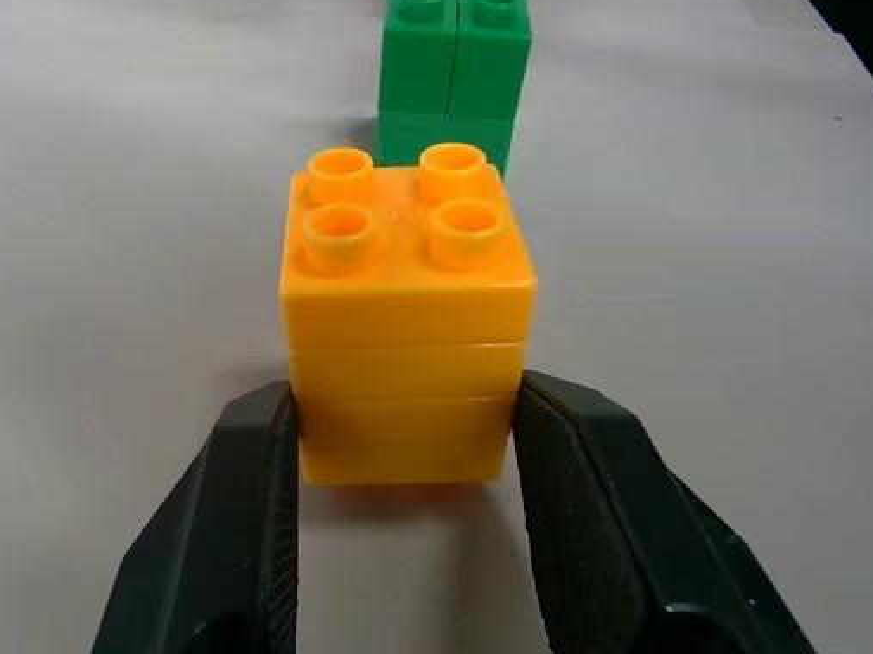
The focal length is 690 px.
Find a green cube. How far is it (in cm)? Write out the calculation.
Position in the image: (422, 9)
Opposite edges: (384, 33), (455, 38)
Size in pixels = sqrt((455 - 384)**2 + (38 - 33)**2) = 71 px
Actual size ~ 1.5 cm
Distance = focal length * actual size / size in pixels = 690 * 1.5 / 71 = 14.6 cm
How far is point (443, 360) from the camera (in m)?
0.09
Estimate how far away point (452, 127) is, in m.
0.16
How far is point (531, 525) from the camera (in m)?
0.10
